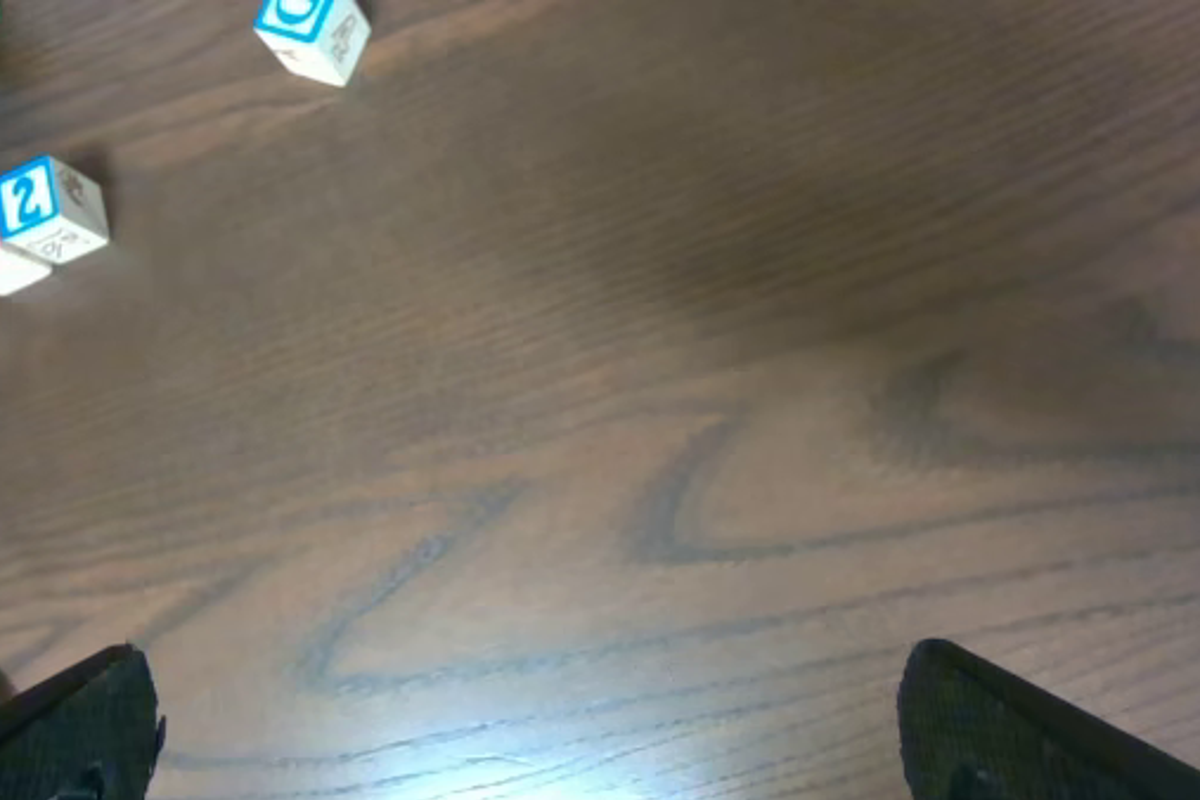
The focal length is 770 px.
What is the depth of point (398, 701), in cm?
28.2
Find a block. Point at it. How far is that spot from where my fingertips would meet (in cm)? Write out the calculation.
Where the fingertips would meet: at (514, 705), depth ≈ 9.5 cm
Block: at (46, 197), depth ≈ 30.9 cm
Forward = object depth - fingertip depth = 30.9 - 9.5 = 21.4 cm
Right of the fingertips ≈ -19.1 cm
Down from the fingertips ≈ -12.6 cm
Straight-line distance = sqrt(forward^2 + right^2 + down^2) = sqrt(21.4^2 + (-19.1)^2 + (-12.6)^2) = 31.3 cm
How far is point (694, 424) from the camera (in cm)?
27.4
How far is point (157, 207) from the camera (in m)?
0.336
